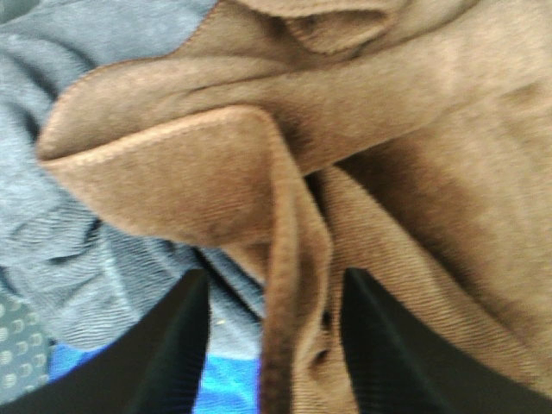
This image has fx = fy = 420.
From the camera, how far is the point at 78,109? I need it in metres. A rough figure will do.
0.15 metres.
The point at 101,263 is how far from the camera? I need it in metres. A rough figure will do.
0.18 metres.
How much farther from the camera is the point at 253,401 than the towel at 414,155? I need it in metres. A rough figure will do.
0.03 metres.
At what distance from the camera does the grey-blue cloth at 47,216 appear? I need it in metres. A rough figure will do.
0.16 metres.
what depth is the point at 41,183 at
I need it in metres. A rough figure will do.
0.15 metres.
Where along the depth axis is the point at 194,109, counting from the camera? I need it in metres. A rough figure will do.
0.15 metres.
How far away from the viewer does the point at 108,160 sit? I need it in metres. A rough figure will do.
0.14 metres.
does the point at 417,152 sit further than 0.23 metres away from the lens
No.
